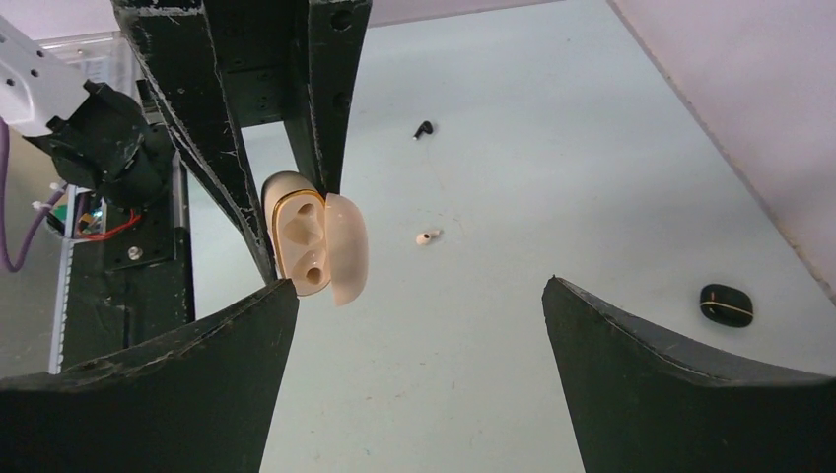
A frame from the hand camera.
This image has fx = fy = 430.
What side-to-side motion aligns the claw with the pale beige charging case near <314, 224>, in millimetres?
43 millimetres left.
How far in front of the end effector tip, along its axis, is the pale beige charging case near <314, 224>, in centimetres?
3.1 centimetres.
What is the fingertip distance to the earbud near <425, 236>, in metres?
0.355 metres.
